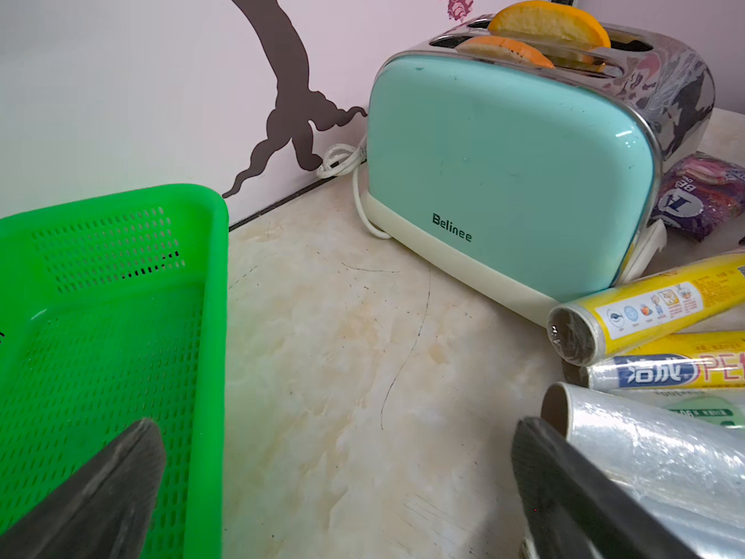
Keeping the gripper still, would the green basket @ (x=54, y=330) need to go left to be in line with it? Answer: no
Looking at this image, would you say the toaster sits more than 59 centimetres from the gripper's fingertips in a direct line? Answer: no
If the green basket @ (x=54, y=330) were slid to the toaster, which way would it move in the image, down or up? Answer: up
